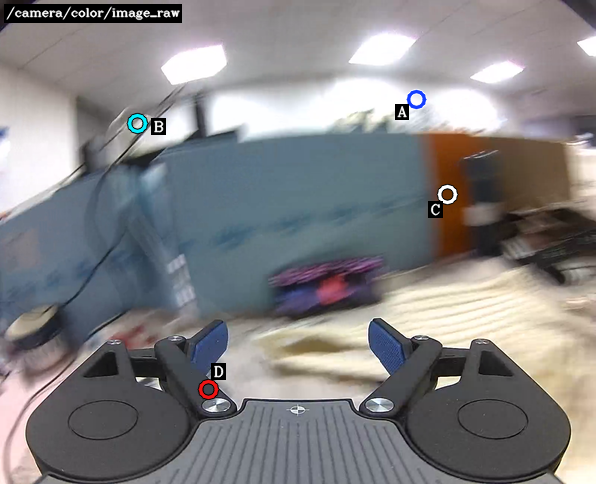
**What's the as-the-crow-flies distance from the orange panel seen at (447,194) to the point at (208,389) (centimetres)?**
62.1 centimetres.

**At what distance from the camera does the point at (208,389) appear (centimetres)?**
6.7 centimetres.

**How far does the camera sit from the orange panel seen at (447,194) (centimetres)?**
54.9 centimetres.

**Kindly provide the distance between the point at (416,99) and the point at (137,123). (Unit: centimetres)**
455.2 centimetres.

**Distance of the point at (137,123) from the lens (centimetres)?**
38.2 centimetres.

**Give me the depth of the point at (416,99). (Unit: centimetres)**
369.6 centimetres.

